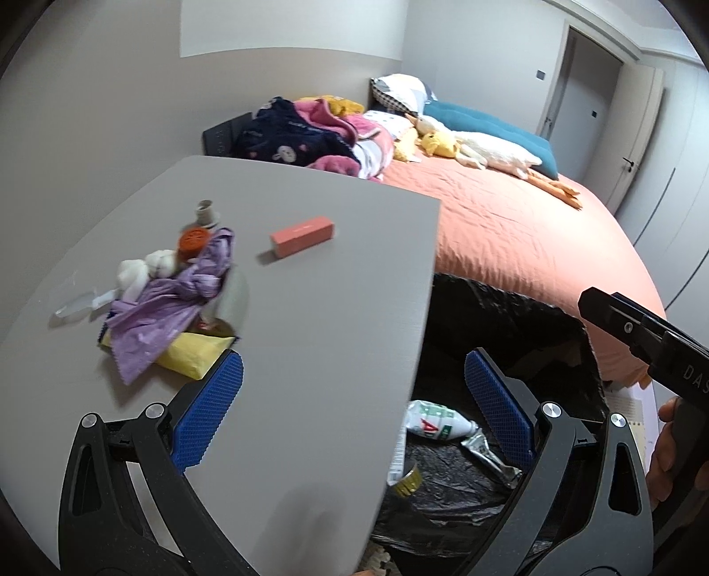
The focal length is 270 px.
the pink box near <302, 236> to the surface at <481, 239> straight line = 0.743 m.
depth of the pink box near <302, 236> = 0.268 m.
camera-to-black-lined bin near <509, 310> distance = 0.397 m.
depth at the purple wrapper near <164, 310> = 0.176 m.
depth to the small grey cap near <206, 210> = 0.277 m.
the grey table near <310, 310> camera depth = 0.229 m.
distance between the yellow packet near <195, 354> and the black-lined bin near <509, 310> = 0.433 m.
